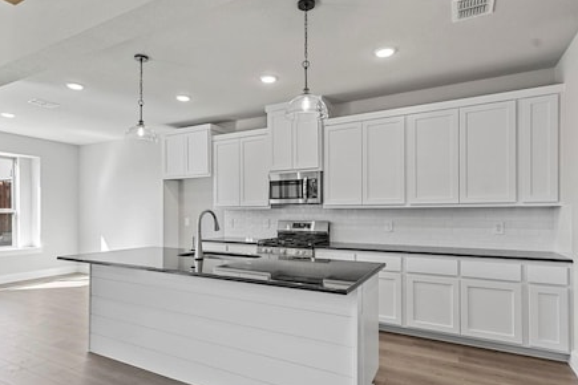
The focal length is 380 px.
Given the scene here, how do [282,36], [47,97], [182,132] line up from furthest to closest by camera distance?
[182,132], [47,97], [282,36]

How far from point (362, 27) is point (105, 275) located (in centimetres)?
283

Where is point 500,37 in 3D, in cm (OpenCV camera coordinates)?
(164, -120, 320)

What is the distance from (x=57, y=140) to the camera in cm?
696

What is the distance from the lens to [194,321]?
260 cm

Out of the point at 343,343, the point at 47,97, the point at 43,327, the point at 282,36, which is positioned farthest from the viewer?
the point at 47,97

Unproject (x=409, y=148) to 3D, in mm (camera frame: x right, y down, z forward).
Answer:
(1245, -453, 4108)

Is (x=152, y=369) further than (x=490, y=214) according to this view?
No

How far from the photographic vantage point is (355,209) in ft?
15.4

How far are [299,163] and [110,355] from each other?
286 cm

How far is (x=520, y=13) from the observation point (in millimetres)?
2835

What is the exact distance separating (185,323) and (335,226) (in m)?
2.61

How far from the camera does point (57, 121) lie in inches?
221

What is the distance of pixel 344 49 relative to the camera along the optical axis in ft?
11.0

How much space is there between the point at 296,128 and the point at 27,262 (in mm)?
5530

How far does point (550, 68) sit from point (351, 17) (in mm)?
2303

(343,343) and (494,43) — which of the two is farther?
(494,43)

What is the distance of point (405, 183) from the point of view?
13.5 ft

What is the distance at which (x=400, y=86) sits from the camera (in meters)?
4.31

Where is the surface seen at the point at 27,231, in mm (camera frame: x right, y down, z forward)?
(-4910, 736, 6737)

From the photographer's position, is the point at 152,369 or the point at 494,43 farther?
the point at 494,43

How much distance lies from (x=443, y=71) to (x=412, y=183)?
1.12 meters

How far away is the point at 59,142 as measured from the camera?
714 centimetres
